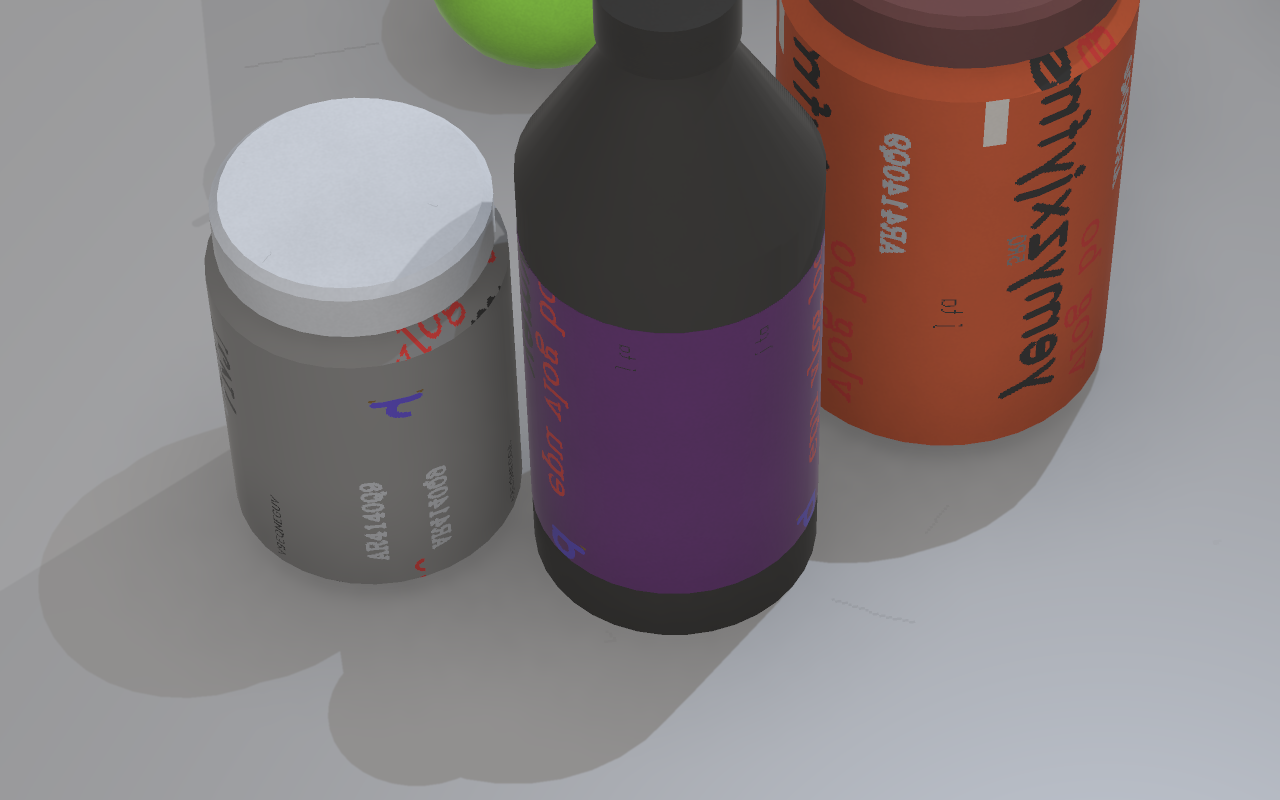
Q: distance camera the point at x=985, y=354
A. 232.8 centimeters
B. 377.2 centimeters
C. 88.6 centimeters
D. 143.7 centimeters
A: C. 88.6 centimeters
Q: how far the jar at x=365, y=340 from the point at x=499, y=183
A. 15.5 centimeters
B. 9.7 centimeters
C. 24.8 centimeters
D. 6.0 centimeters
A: A. 15.5 centimeters
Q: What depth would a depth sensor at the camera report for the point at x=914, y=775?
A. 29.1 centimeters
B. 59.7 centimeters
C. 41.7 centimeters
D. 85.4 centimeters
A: D. 85.4 centimeters
